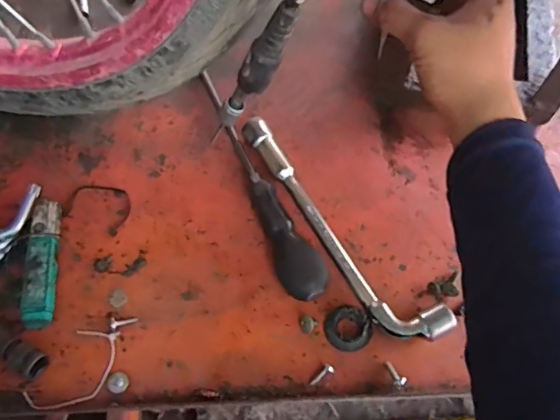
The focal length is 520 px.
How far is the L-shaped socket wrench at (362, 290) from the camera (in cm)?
42.1
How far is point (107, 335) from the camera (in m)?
0.39
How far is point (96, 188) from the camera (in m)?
0.44
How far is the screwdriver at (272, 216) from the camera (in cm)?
43.9
